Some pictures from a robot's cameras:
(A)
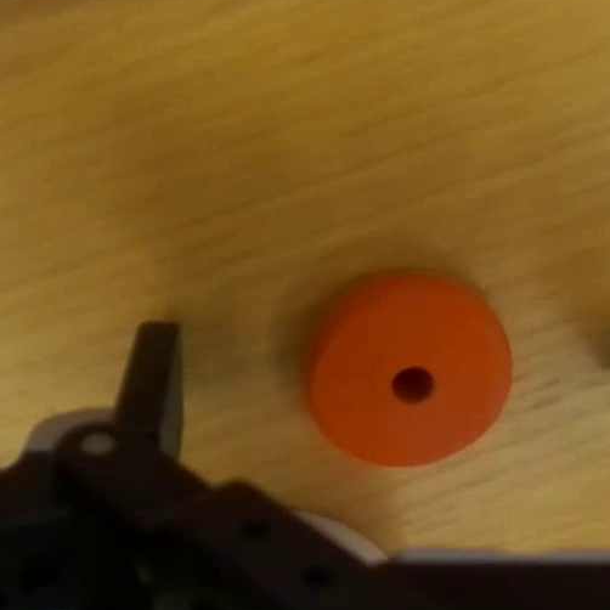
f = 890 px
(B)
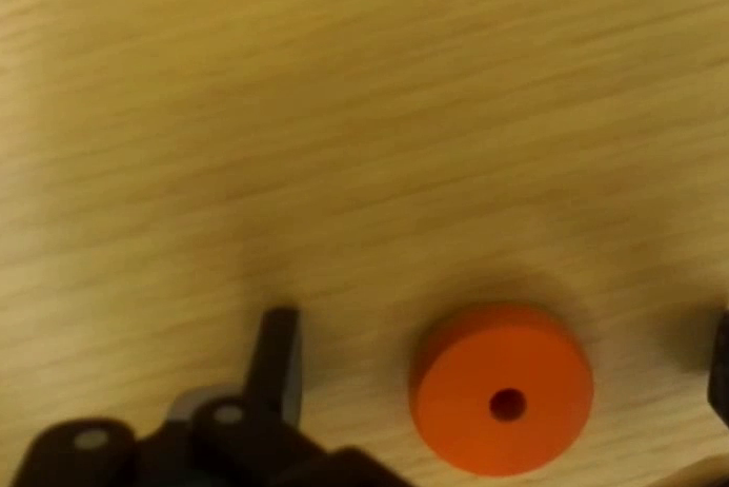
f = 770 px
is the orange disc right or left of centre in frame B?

right

